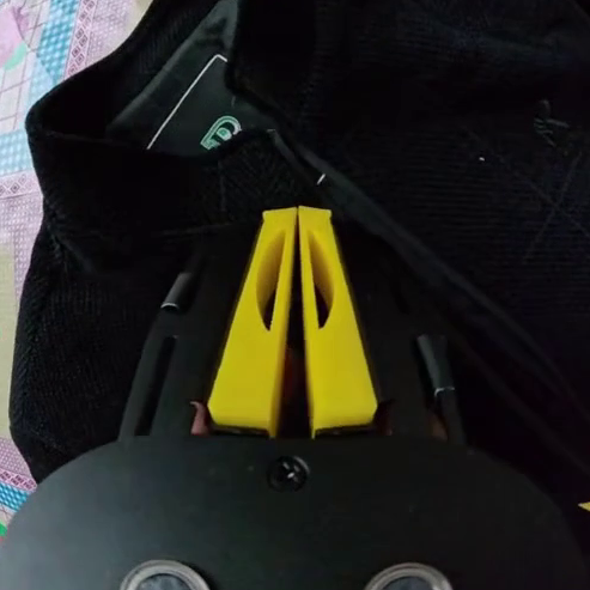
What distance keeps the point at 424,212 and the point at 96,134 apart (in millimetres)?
172

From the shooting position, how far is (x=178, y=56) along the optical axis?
0.142m

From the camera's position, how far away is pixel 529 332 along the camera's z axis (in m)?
0.145

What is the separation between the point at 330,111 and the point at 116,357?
0.501ft

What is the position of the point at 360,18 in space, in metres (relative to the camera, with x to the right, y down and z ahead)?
(0.030, -0.121, 0.114)

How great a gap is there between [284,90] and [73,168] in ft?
0.341

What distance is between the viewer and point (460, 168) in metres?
0.138

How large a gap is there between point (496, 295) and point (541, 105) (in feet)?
0.338

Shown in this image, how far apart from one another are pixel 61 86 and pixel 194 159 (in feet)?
0.294

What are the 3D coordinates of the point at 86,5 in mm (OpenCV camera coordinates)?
(-152, -191, 149)

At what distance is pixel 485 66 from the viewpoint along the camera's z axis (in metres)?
0.119

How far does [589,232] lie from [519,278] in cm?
5.2

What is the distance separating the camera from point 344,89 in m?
0.129

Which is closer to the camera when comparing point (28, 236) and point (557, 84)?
point (557, 84)

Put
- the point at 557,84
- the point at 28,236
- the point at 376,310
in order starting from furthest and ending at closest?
the point at 28,236 → the point at 557,84 → the point at 376,310

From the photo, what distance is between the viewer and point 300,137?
0.141 metres

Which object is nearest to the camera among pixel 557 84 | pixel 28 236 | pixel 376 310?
pixel 376 310

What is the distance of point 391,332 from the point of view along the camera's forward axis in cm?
8.2

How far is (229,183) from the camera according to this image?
0.481 ft

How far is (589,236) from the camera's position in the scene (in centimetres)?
13.6

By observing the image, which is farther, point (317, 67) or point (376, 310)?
point (317, 67)

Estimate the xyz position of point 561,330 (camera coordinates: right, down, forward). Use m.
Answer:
(0.137, 0.026, 0.145)
